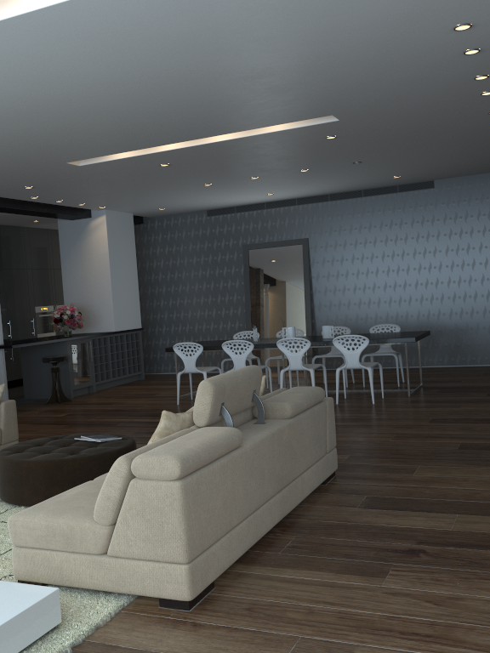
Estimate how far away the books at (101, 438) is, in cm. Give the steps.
Edge pixels: (76, 440), (120, 440)
Real size ~ 33.9 cm
Size in the image = 120 - 76 = 44 px
Focal length ~ 750 px
Distance = focal length * real size / size in the image = 750 * 33.9 / 44 = 577.8 cm
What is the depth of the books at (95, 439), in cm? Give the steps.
Edge pixels: (75, 438), (121, 439)
Real size ~ 35.7 cm
Size in the image = sqrt((121 - 75)**2 + (439 - 438)**2) = 46 px
Distance = focal length * real size / size in the image = 750 * 35.7 / 46 = 582.1 cm
